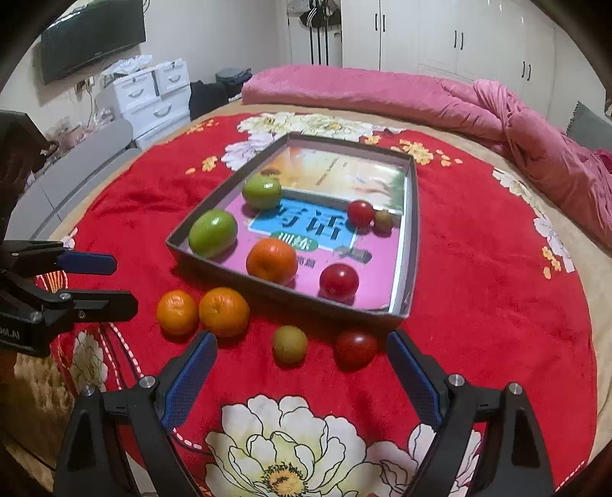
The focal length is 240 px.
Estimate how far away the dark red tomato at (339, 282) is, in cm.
18.5
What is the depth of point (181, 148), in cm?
41.8
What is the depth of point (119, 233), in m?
0.262
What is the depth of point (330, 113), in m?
0.574
